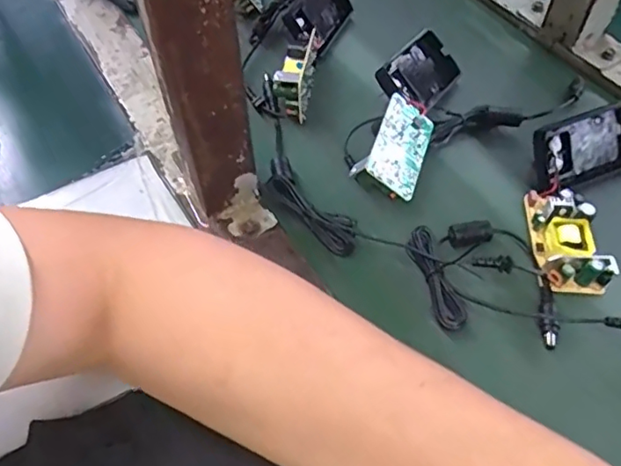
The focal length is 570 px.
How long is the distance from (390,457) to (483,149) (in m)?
0.284

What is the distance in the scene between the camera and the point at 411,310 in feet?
1.171

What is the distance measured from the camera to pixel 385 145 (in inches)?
15.53

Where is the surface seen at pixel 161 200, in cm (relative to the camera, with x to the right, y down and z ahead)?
(-10.6, -2.3, 40.6)

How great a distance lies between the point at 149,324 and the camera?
9.89 inches

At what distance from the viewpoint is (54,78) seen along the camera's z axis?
57.9 centimetres

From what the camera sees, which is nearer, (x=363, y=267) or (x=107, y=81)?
(x=363, y=267)

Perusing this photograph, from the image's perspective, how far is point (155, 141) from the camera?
437 mm

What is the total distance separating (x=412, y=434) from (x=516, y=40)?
42.5 centimetres

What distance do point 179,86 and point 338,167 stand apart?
151 mm

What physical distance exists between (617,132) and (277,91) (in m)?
0.248

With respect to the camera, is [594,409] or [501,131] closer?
[594,409]

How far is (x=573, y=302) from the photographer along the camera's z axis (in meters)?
0.354

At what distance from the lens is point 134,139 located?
1.430ft

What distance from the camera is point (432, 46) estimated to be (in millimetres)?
467

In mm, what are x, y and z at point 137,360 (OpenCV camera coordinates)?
(-79, 58, 260)

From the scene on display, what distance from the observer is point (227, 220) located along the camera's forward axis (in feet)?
1.264

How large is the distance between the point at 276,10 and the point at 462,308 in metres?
0.324

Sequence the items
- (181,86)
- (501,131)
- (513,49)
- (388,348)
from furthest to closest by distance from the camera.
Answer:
(513,49) > (501,131) > (181,86) > (388,348)

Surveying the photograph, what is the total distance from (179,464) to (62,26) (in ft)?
1.380

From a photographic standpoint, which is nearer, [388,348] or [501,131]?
[388,348]

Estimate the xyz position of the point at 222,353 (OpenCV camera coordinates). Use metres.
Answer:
(-0.036, 0.050, 0.236)

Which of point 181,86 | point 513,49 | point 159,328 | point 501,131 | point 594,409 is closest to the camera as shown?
point 159,328
